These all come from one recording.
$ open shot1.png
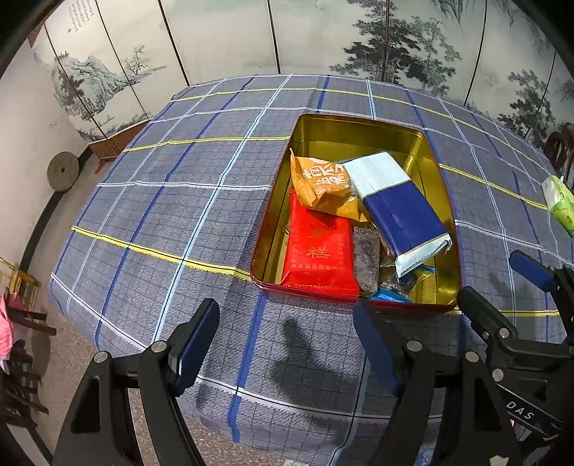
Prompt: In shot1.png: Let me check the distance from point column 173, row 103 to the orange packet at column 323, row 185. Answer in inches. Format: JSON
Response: {"value_in": 23.0}

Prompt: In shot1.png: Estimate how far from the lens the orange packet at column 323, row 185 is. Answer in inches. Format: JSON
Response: {"value_in": 6.8}

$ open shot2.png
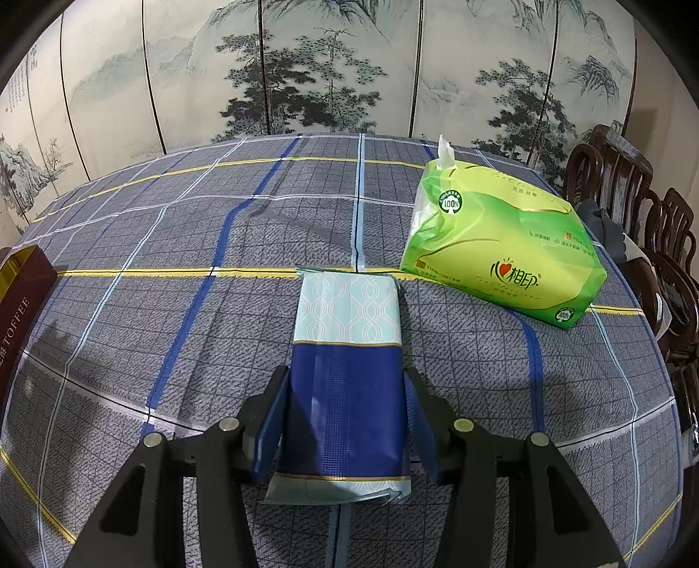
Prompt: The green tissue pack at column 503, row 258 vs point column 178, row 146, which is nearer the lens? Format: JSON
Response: {"value": "green tissue pack at column 503, row 258"}

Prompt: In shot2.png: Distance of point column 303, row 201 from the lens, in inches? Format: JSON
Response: {"value_in": 9.1}

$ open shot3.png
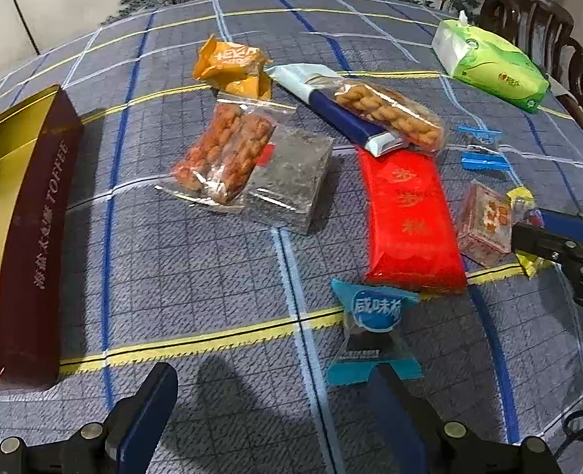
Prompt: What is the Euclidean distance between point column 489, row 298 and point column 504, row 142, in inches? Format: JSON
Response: {"value_in": 6.9}

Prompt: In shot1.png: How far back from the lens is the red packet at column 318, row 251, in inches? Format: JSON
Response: {"value_in": 6.7}

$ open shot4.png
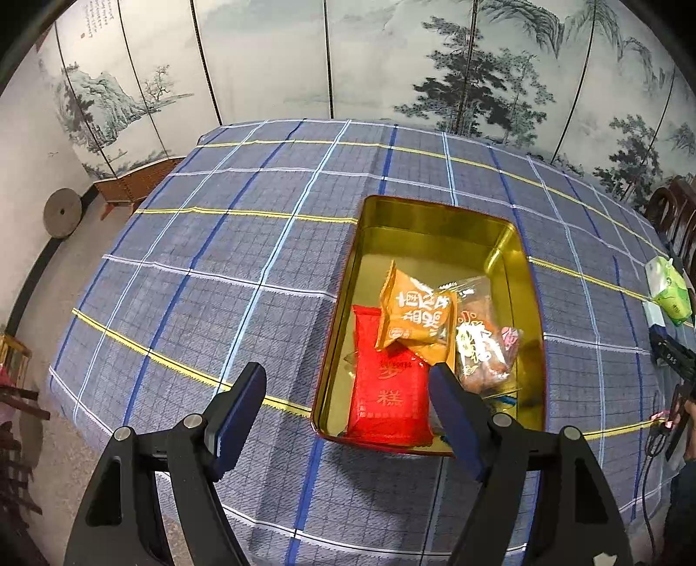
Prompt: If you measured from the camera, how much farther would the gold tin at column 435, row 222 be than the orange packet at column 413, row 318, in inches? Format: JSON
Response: {"value_in": 4.2}

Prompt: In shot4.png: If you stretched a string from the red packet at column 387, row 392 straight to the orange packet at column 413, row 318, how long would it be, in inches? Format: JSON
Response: {"value_in": 2.1}

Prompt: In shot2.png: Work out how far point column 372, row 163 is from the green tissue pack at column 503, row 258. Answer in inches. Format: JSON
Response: {"value_in": 9.1}

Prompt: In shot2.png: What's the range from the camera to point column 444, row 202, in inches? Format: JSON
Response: {"value_in": 5.6}

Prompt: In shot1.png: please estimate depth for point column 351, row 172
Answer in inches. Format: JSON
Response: {"value_in": 7.4}

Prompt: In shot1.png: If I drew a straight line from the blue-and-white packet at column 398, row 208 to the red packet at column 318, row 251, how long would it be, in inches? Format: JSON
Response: {"value_in": 3.0}

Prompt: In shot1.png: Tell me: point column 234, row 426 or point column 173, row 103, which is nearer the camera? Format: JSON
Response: {"value": "point column 234, row 426"}

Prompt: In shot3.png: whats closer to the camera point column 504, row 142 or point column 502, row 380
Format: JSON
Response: {"value": "point column 502, row 380"}

